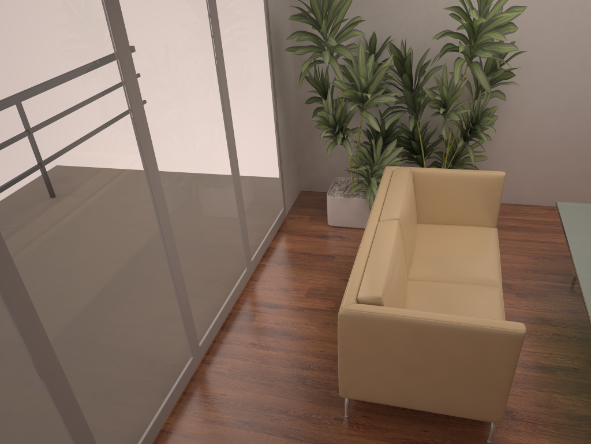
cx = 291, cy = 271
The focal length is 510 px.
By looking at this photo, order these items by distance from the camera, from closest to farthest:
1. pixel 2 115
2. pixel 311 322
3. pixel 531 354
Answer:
pixel 2 115 < pixel 531 354 < pixel 311 322

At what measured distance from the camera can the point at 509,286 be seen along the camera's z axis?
3.85 meters

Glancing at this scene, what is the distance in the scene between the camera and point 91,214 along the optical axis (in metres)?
2.18

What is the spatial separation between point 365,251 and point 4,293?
1840mm

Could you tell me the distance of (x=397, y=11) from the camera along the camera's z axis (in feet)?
13.9

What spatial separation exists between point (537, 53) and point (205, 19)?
2765 millimetres

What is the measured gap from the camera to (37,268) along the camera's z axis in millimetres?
1911

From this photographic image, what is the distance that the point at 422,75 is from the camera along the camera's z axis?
4.20 meters

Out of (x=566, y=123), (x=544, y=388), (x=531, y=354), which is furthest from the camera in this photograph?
(x=566, y=123)

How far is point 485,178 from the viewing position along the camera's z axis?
12.0ft

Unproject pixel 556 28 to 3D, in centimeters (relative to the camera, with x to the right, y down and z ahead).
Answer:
(208, -191, 400)

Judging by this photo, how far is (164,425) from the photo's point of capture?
3.00m

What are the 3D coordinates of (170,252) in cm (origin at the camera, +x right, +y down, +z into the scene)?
(-68, -11, 285)

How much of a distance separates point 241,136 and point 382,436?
2.25m

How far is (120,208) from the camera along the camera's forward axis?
2.37 metres

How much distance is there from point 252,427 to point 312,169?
10.1 ft

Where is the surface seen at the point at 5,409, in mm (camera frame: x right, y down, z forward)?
(-1029, 493, 1830)

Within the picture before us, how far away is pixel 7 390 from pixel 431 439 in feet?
6.85

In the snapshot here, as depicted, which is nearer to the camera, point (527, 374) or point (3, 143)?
point (3, 143)

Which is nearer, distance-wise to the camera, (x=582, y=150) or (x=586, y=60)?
(x=586, y=60)

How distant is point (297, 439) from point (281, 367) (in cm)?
57

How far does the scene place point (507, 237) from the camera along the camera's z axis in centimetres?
441

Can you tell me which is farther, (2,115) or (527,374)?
(527,374)
